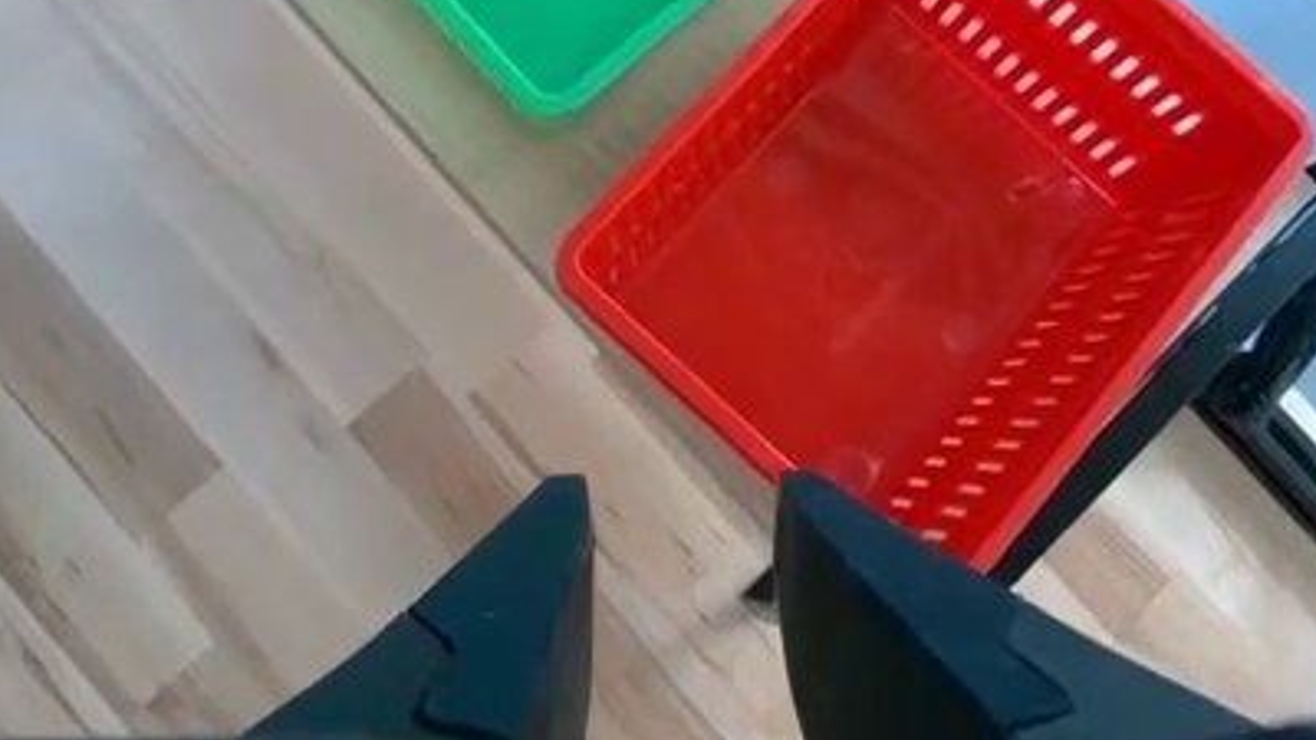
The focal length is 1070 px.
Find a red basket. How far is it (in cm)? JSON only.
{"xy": [936, 235], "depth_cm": 30.7}
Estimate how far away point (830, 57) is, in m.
0.29
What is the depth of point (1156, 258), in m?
0.27
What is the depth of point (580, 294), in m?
0.23
